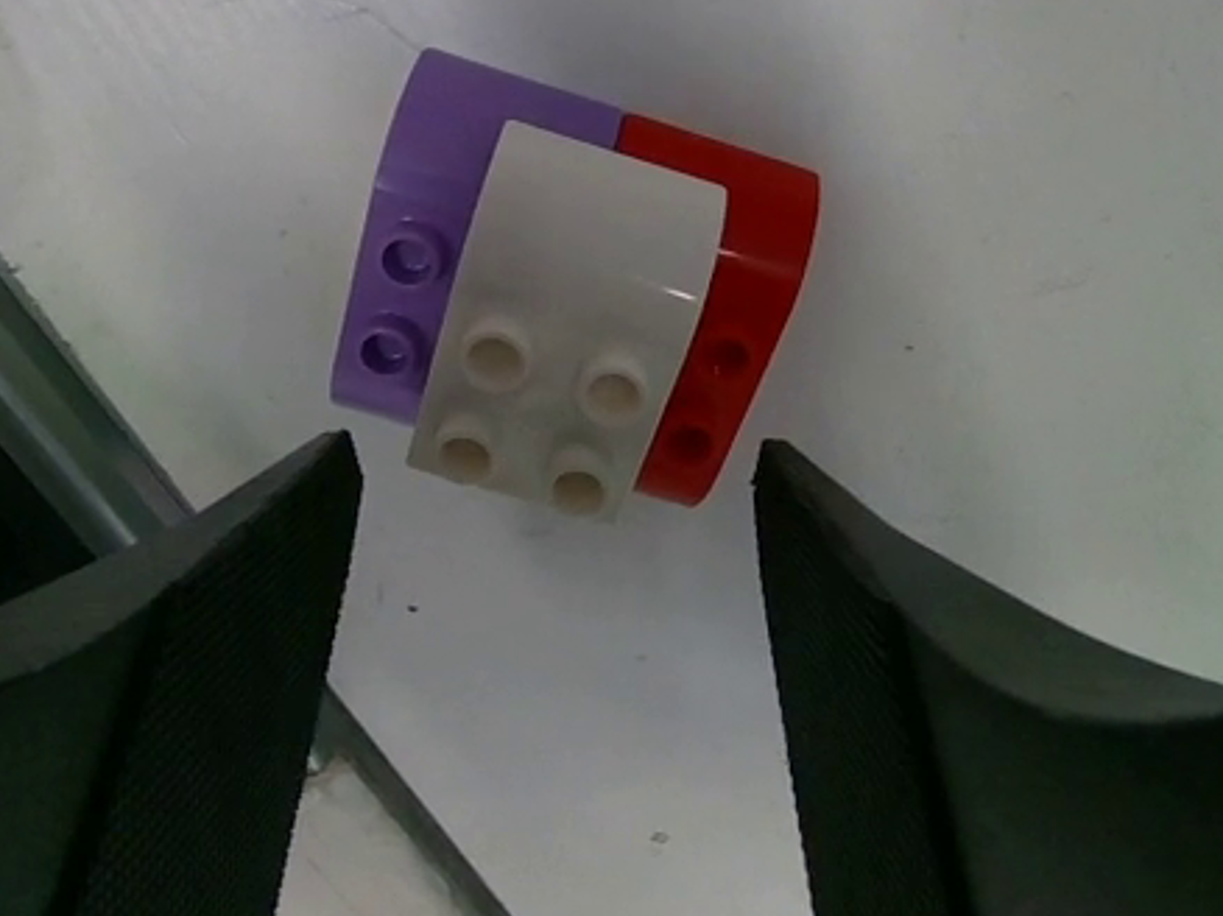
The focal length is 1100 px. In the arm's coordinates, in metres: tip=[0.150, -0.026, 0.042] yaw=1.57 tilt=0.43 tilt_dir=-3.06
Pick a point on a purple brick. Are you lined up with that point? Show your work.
Purple brick: pixel (459, 101)
Going straight down, the gripper lands at: (550, 455)
Offset right in the picture ≈ -0.014 m
Offset up in the picture ≈ 0.043 m
Picture right, in the arm's axes = (cos(yaw), sin(yaw)) = (cos(1.57), sin(1.57)) = (0.001, 1.000)
Picture up, in the arm's axes = (-sin(yaw), cos(yaw)) = (-1.000, 0.001)
Move = offset right × picture right + offset up × picture up = -0.014 × (0.001, 1.000) + 0.043 × (-1.000, 0.001) = (-0.043, -0.014) m
New position = tip + move = (0.150, -0.026) + (-0.043, -0.014) = (0.107, -0.040) m
Distance to move = √((-0.043)² + (-0.014)²) = 0.045 m
Lined up (within 0.02 m)? 0.045 ≥ 0.02, so no
